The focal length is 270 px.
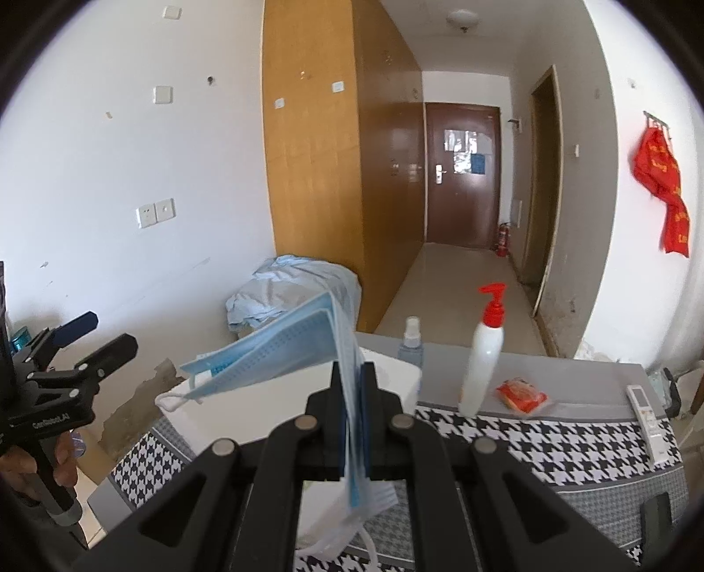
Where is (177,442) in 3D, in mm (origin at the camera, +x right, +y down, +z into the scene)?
(-267, 219, 305)

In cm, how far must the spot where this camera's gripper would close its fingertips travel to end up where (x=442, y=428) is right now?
27.9

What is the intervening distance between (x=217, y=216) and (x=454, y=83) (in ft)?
11.300

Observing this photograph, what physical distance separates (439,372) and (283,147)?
1401mm

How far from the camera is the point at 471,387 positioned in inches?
12.64

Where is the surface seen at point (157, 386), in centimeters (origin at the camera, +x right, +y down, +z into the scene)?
(-85.7, 38.0, 91.3)

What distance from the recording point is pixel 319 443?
7.0 cm

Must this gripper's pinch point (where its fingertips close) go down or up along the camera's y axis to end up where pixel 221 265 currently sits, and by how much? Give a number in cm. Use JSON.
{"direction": "up", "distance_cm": 20.6}

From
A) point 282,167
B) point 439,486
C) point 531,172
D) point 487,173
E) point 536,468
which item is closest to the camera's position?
point 439,486

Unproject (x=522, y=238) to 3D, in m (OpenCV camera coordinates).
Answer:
(1.830, -0.659, 2.447)

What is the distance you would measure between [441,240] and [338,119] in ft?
9.226

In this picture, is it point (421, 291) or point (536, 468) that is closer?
point (536, 468)

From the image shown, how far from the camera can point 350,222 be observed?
54.00 inches

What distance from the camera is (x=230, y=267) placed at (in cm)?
130.0

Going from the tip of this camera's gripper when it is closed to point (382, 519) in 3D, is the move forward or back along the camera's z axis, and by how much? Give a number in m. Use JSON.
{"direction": "forward", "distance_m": 0.094}

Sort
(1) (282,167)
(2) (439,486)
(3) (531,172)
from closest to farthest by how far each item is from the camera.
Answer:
(2) (439,486) < (1) (282,167) < (3) (531,172)

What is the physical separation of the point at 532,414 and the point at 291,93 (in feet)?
5.387

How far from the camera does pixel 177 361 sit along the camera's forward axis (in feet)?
3.398

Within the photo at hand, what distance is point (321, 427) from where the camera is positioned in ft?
0.243

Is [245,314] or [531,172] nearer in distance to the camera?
[245,314]

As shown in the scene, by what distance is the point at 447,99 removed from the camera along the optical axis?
2.658 meters

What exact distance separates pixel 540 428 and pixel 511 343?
154.6cm

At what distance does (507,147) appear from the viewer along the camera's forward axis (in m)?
2.665

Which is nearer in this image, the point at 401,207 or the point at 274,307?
the point at 274,307

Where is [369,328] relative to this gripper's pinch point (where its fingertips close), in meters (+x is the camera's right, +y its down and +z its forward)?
(0.111, 0.153, 1.617)

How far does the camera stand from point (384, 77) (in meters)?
1.339

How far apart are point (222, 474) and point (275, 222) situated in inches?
64.38
